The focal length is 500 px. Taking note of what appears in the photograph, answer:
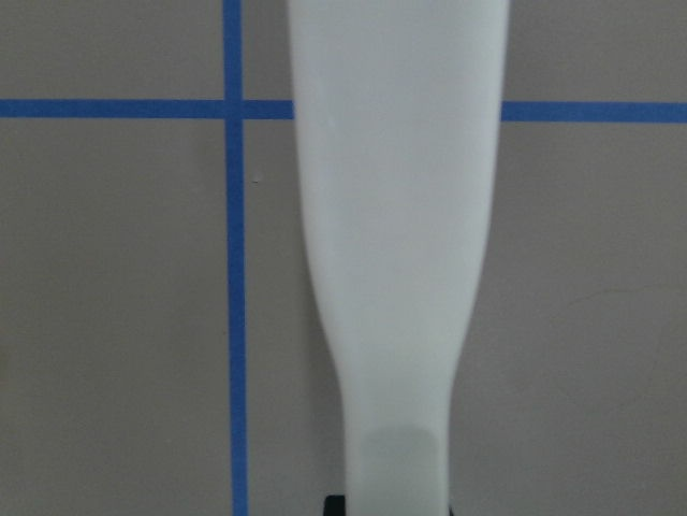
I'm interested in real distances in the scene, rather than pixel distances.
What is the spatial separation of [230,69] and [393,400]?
0.19 metres

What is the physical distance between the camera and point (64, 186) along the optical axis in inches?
11.09

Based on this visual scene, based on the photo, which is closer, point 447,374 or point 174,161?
point 447,374

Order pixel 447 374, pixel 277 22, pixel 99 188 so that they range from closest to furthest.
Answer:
pixel 447 374 → pixel 277 22 → pixel 99 188

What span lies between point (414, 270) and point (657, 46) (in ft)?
0.63

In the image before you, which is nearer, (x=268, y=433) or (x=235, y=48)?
(x=235, y=48)

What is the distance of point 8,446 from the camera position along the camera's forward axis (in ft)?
1.02

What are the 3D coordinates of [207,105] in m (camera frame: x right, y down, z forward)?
(-0.074, -0.081, 0.268)

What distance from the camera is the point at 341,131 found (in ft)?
0.52

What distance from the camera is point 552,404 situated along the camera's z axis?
0.28 metres

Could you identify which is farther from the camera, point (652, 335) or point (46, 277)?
point (46, 277)

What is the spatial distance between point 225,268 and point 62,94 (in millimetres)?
131

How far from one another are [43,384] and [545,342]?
0.977ft

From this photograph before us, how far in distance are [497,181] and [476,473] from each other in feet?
0.55

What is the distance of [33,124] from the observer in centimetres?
27.8

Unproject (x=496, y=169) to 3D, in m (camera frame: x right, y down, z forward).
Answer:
(0.080, -0.046, 0.262)

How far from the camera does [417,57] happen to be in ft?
0.52

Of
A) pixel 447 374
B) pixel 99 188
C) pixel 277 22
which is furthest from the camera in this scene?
pixel 99 188

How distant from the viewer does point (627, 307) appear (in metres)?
0.27

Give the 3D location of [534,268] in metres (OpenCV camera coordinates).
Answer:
(0.102, 0.006, 0.269)

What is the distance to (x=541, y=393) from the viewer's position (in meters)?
0.28

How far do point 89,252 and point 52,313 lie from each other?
0.04 m

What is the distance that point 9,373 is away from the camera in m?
0.30
